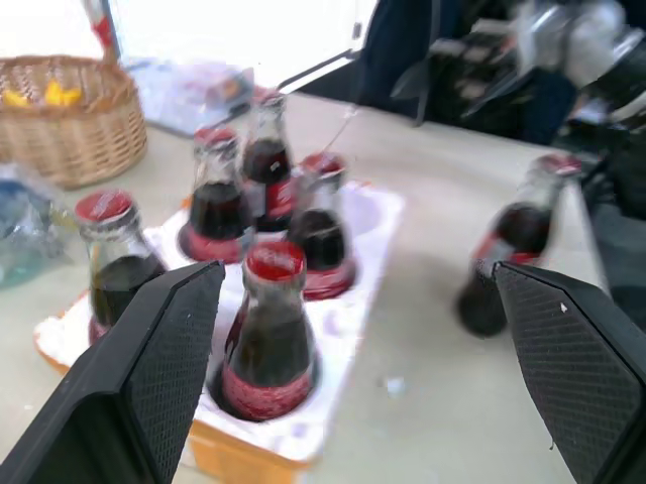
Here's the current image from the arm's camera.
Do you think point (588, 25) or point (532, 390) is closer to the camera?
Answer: Point (532, 390).
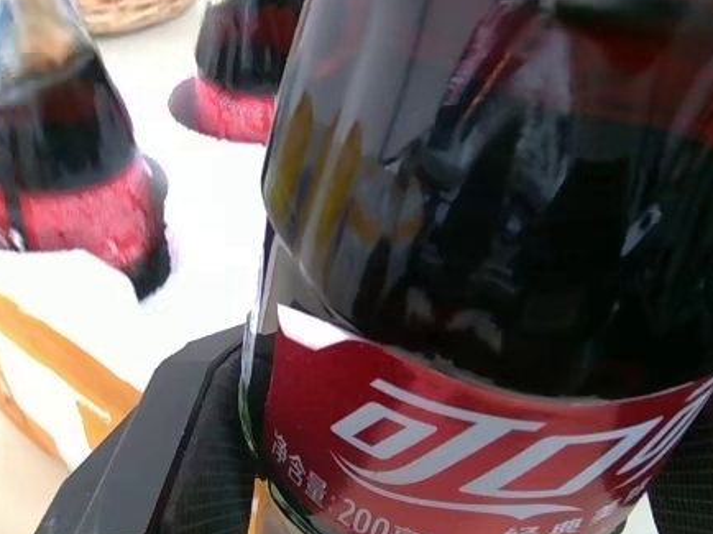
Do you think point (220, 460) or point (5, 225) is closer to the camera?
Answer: Point (220, 460).
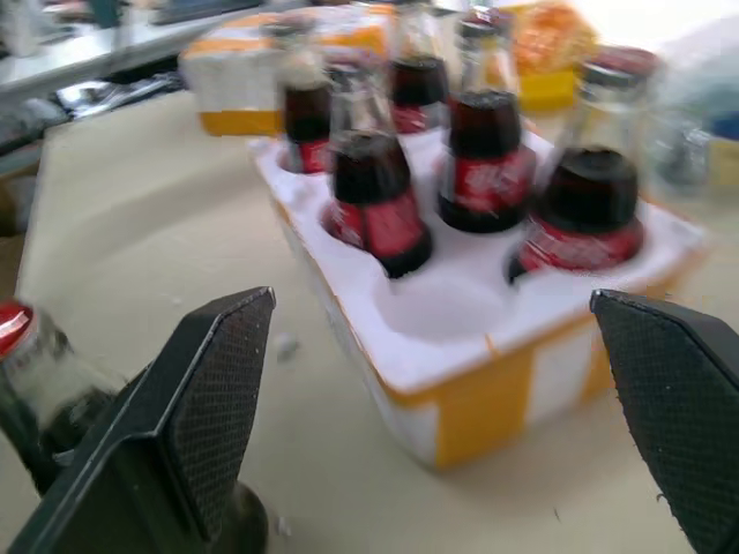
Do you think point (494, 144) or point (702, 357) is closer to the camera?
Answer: Point (702, 357).
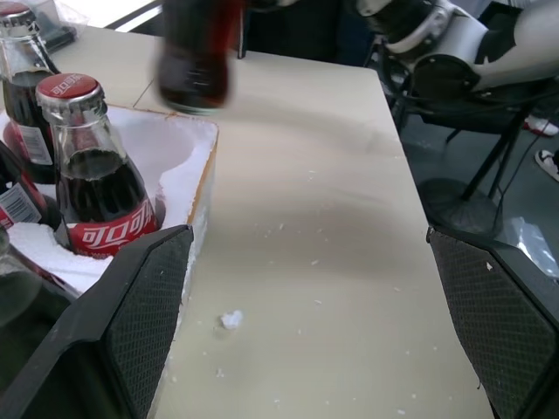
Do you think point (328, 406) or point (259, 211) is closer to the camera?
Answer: Point (328, 406).
